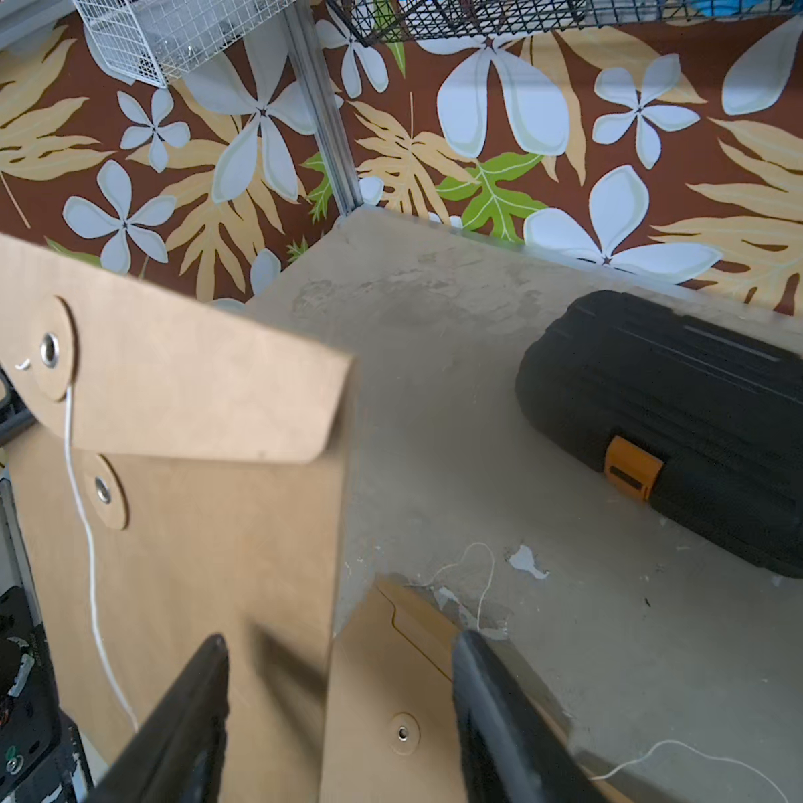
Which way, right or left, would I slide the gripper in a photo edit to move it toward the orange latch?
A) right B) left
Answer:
A)
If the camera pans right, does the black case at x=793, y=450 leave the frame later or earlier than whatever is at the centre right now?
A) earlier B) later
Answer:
B)
